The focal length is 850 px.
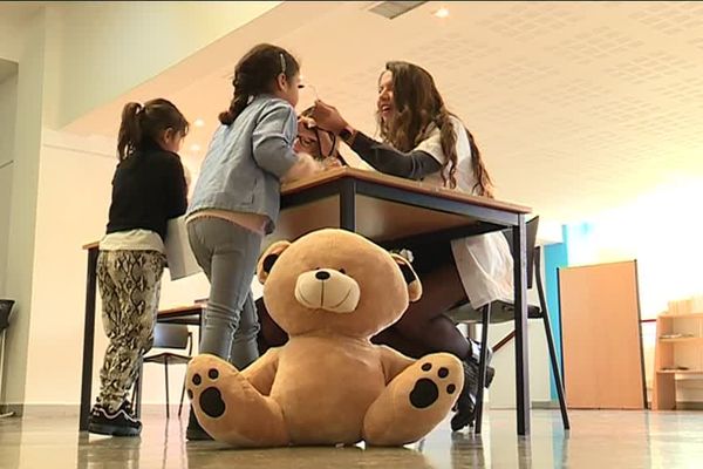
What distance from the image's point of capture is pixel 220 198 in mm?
1588

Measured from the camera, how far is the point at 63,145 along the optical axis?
15.0ft

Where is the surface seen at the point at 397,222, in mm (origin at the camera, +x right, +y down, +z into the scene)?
(99, -26, 1811)

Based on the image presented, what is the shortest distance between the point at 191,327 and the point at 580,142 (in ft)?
8.48

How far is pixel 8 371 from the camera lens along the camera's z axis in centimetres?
449

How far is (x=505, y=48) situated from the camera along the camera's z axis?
3785mm

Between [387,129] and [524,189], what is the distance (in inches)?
178

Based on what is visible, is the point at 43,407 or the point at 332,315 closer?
the point at 332,315

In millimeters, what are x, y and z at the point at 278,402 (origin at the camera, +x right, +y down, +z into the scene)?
(-110, 254, 1280)

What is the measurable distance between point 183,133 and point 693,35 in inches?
97.6

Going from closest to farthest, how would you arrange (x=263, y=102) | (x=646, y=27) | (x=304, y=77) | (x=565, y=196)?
(x=263, y=102) → (x=646, y=27) → (x=304, y=77) → (x=565, y=196)

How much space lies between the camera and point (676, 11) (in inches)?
130

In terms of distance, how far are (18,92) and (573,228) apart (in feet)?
16.4

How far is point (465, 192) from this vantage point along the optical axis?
72.8 inches

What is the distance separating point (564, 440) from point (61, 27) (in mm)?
1142

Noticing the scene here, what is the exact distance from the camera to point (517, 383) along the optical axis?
5.83ft

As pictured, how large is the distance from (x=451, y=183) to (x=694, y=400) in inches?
205

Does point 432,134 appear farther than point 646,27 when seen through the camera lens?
No

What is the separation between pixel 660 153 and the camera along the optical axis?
212 inches

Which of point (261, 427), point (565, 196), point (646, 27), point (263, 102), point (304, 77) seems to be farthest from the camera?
point (565, 196)

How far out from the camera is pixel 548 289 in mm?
7859

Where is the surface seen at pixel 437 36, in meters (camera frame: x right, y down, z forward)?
(0.37, -0.86, 3.69)

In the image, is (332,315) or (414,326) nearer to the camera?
(332,315)
